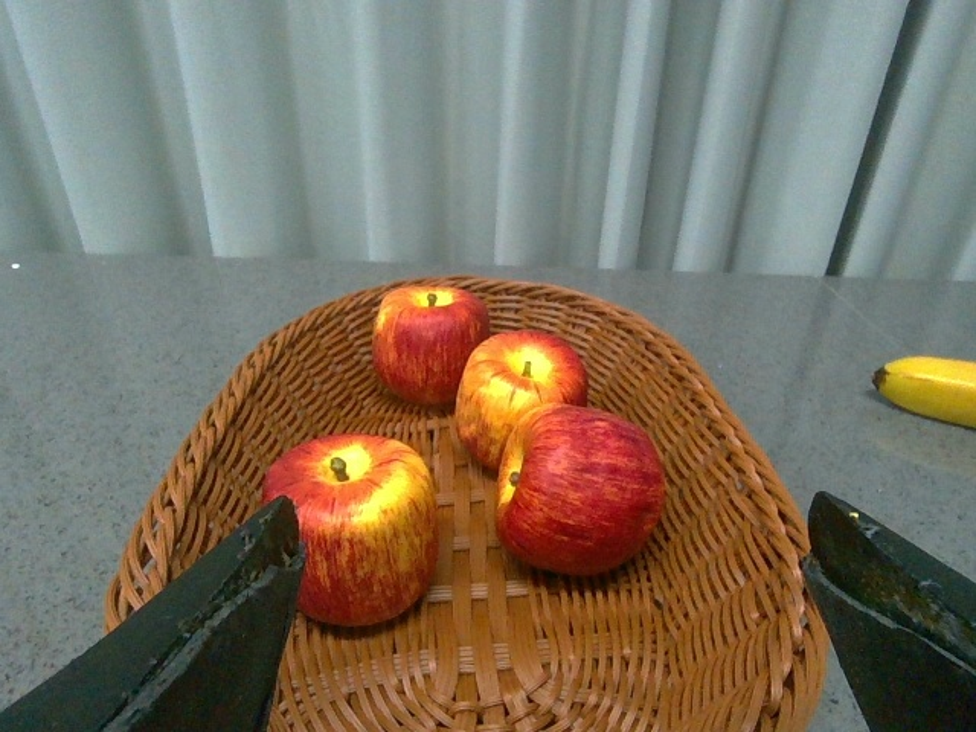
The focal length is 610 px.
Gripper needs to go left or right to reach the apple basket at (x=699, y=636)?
right
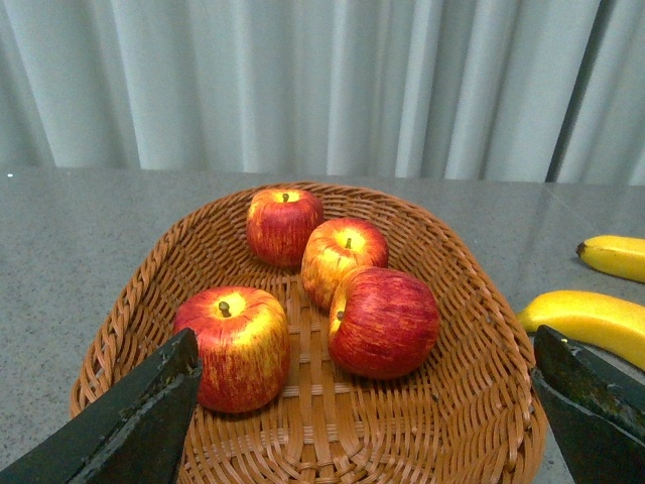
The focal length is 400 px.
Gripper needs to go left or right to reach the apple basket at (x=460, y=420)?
right
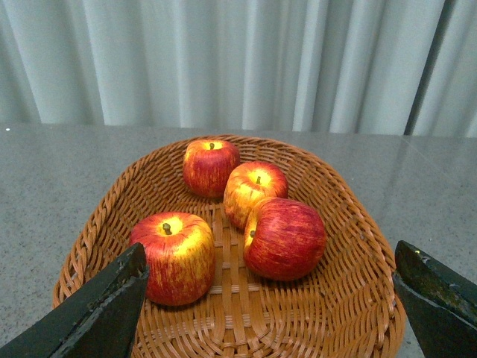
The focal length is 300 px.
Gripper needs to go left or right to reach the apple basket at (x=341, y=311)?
right
